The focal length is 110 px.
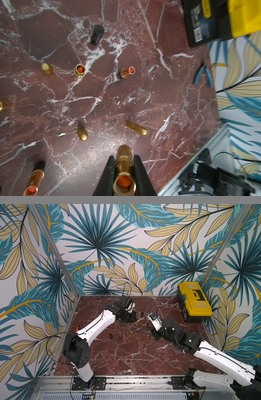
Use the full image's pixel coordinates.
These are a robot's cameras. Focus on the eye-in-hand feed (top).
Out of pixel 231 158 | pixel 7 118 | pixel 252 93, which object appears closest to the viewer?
pixel 7 118

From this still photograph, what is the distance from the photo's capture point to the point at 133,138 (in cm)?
31.4

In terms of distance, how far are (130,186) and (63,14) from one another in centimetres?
30.2

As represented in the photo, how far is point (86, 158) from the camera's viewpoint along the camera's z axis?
24.8 centimetres

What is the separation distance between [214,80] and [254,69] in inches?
5.61

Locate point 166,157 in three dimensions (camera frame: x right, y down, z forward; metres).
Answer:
(0.124, 0.192, 0.385)

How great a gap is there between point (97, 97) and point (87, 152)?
0.398 ft

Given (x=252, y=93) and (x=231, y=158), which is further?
(x=231, y=158)

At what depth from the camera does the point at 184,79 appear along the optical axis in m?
0.431

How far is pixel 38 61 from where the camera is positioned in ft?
0.660

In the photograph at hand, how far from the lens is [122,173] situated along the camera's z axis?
79mm

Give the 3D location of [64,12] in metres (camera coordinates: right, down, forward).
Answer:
(-0.141, -0.169, 0.222)

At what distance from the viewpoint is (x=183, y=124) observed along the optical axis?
0.429 meters

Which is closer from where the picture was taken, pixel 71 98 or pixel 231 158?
pixel 71 98

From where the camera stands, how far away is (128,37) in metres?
0.303

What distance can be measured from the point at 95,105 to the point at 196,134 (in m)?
0.439

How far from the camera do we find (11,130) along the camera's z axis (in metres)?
0.182
